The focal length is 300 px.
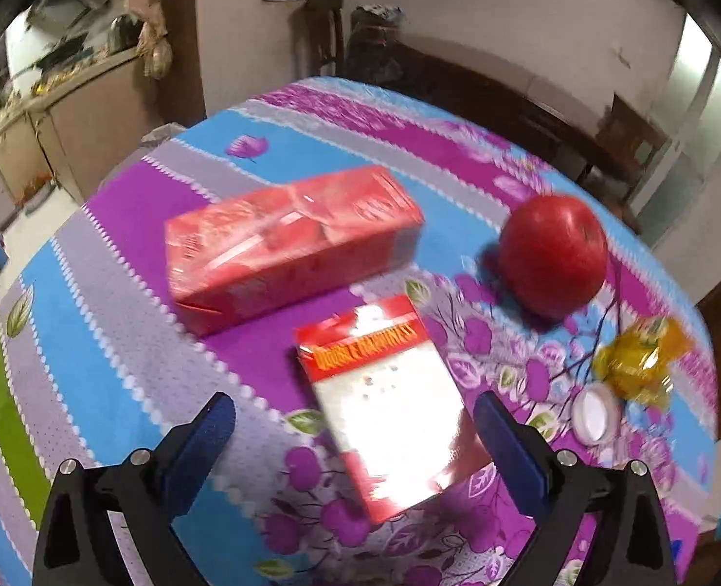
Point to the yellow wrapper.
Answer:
[639,367]

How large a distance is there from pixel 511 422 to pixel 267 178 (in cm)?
21.8

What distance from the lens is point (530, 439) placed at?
0.072 metres

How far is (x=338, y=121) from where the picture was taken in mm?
277

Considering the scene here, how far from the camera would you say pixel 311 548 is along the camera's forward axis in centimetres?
9.0

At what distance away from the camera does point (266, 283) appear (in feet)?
0.428

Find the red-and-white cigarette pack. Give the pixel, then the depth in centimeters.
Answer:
(387, 406), 10.7 centimeters

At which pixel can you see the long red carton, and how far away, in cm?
(292, 240), 13.2 cm

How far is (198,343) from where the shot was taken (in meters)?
0.134

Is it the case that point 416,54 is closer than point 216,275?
No

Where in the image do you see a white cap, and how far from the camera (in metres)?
[596,413], 0.137 metres

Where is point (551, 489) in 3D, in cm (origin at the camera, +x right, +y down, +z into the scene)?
(5.1, 5.1, 5.3)

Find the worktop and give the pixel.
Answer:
[87, 318]

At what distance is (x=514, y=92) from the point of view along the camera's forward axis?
57.9cm

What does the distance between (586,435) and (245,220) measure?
0.230m

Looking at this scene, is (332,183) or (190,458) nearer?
(190,458)

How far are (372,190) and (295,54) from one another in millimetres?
1568

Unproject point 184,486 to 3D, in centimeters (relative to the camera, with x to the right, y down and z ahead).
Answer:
(-5.1, 5.5, 6.1)

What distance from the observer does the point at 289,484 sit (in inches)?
4.17

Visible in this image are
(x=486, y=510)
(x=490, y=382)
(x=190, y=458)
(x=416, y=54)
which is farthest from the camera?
(x=416, y=54)

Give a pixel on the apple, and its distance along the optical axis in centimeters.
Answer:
[552, 255], 13.8 centimeters

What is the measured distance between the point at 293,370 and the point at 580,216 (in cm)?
17.9

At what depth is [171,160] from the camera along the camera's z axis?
0.714ft
